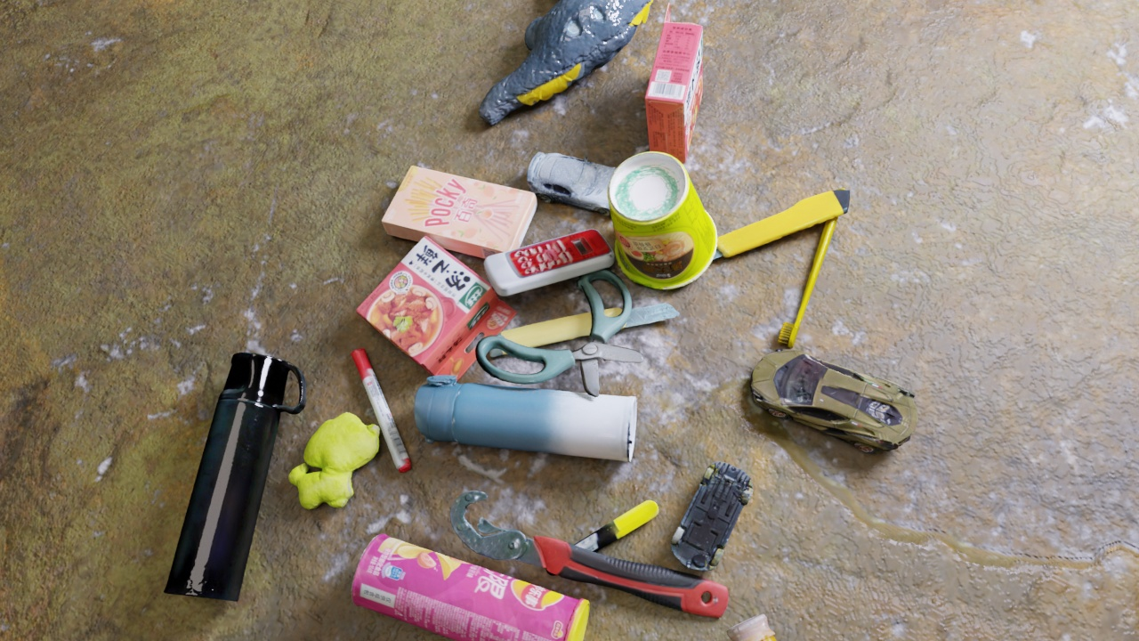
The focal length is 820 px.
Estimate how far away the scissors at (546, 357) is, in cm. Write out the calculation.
Edges: (486, 373), (625, 284)
Physical span parallel to the image plane: about 16.8 cm
Span in the image = sqrt((625 - 486)^2 + (373 - 284)^2) = 165 px
Depth = focal length * physical span / span in the image = 820 * 16.8 / 165 = 83.5 cm
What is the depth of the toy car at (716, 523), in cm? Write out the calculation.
Edges: (736, 467), (686, 567)
Physical span parallel to the image plane: about 10.5 cm
Span in the image = sqrt((736 - 686)^2 + (567 - 467)^2) = 112 px
Depth = focal length * physical span / span in the image = 820 * 10.5 / 112 = 76.9 cm
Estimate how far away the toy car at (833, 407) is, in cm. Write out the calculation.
Edges: (754, 368), (915, 430)
Physical span parallel to the image plane: about 16.7 cm
Span in the image = sqrt((915 - 754)^2 + (430 - 368)^2) = 173 px
Depth = focal length * physical span / span in the image = 820 * 16.7 / 173 = 79.2 cm
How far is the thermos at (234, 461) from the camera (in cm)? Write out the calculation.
Edges: (275, 357), (192, 595)
Physical span parallel to the image plane: about 25.5 cm
Span in the image = sqrt((275 - 192)^2 + (595 - 357)^2) = 252 px
Depth = focal length * physical span / span in the image = 820 * 25.5 / 252 = 83.0 cm
